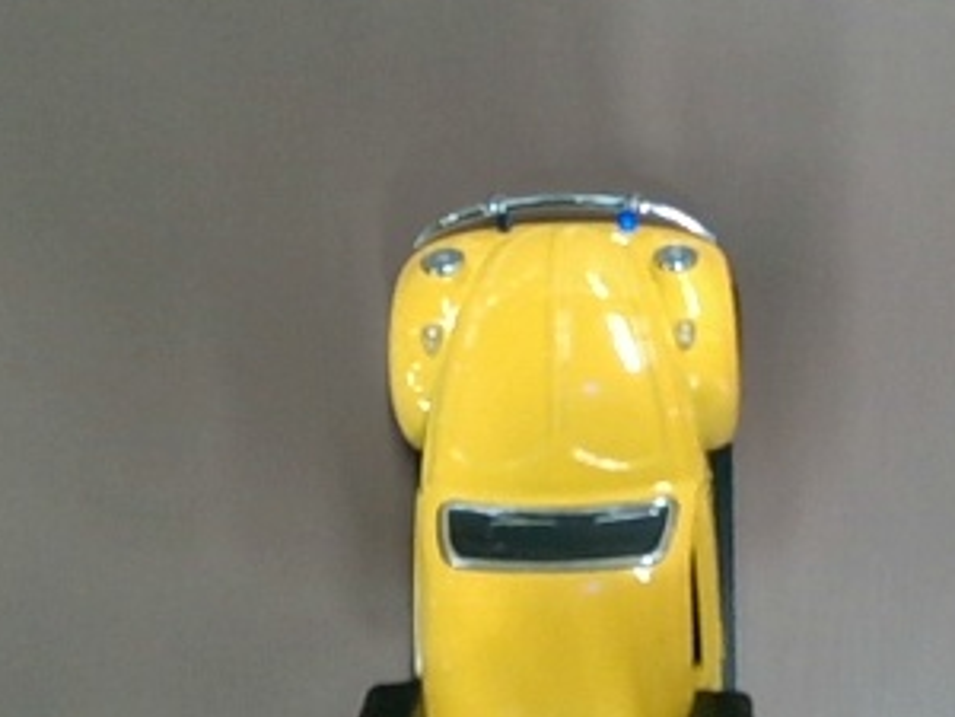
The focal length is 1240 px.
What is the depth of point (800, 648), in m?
0.18
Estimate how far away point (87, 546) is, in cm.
18.0
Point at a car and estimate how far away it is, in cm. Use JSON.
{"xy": [565, 323], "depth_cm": 14.7}
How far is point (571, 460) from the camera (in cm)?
14.7
